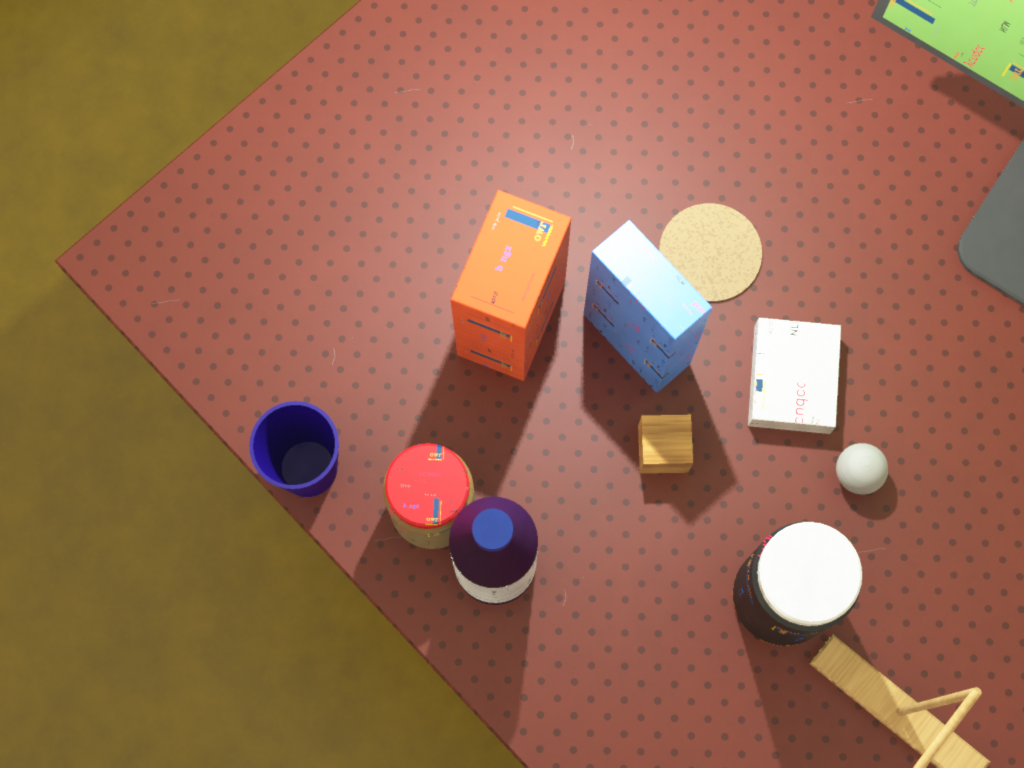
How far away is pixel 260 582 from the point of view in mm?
2184

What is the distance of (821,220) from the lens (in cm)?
149.5

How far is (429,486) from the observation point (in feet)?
4.37

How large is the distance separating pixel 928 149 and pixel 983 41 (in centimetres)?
21.0

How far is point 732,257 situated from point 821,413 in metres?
0.16

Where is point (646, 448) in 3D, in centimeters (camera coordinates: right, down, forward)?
(11.1, 5.3, 140.4)

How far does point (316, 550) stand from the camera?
7.198 ft

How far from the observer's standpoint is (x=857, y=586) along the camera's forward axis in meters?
1.27

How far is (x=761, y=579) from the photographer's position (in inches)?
50.18

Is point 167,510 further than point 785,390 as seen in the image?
Yes

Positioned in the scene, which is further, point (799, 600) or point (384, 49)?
point (384, 49)

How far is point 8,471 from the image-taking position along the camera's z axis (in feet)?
7.28

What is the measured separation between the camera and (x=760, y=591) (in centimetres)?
128.8

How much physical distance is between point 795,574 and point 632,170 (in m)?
0.42

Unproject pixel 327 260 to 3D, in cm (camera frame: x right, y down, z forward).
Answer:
(-16.2, -10.8, 148.7)

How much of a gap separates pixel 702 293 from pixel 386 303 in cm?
27.5

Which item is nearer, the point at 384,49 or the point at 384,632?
the point at 384,49
